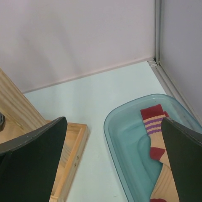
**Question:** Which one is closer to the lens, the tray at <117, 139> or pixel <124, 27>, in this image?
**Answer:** The tray at <117, 139>.

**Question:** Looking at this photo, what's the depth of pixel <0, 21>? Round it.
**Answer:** Around 61 centimetres.

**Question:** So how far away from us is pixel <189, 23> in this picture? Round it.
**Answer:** Around 46 centimetres.

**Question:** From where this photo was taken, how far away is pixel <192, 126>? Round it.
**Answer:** Around 48 centimetres.

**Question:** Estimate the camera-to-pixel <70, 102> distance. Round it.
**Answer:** Around 71 centimetres.

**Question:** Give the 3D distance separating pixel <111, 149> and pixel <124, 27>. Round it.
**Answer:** Around 50 centimetres.

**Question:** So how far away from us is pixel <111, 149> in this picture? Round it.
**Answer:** Around 46 centimetres.

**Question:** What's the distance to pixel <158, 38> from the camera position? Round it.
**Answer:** Around 71 centimetres.

